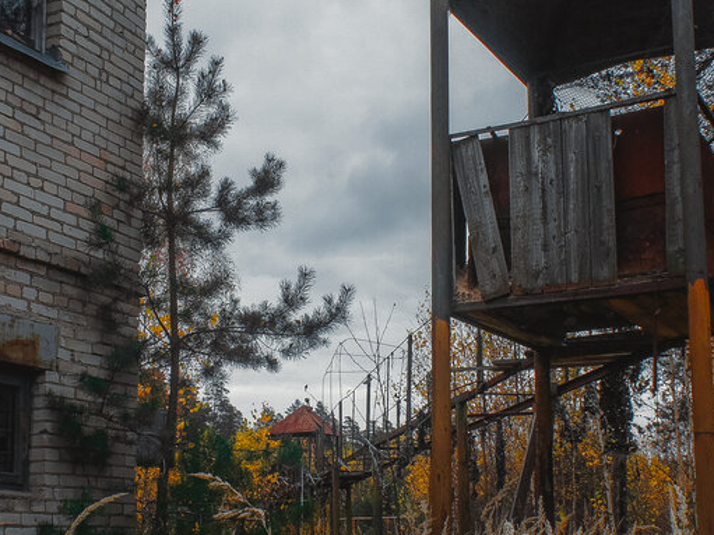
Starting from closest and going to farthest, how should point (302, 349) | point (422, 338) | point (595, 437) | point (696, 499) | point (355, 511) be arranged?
1. point (696, 499)
2. point (302, 349)
3. point (595, 437)
4. point (422, 338)
5. point (355, 511)

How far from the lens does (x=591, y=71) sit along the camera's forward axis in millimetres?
8871

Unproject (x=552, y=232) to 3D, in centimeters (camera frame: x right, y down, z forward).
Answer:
(147, -25, 675)

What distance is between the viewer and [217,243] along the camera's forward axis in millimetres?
7848

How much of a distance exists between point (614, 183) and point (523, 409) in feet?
14.0

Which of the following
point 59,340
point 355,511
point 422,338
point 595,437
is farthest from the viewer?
point 355,511

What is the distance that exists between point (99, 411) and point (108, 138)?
226 centimetres

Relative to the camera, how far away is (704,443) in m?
5.73

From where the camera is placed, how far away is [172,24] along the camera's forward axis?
8.04m

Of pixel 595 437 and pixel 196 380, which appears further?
pixel 595 437

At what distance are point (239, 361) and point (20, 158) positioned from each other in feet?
7.90

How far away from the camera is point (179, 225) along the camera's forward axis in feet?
25.6

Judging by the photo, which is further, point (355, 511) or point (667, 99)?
point (355, 511)

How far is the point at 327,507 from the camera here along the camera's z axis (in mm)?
16447

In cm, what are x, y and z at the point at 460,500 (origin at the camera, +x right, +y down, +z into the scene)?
(92, 208, 784)

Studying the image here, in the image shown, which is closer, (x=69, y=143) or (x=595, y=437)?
(x=69, y=143)

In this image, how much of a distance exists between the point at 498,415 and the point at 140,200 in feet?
14.7

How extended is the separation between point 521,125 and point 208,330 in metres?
3.16

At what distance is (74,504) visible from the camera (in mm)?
6468

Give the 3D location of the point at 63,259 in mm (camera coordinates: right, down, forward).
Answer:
(-2184, -44, 6872)

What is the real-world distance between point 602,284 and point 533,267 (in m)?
0.55

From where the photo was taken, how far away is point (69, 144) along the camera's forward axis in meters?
7.23

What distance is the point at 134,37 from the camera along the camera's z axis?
26.6ft
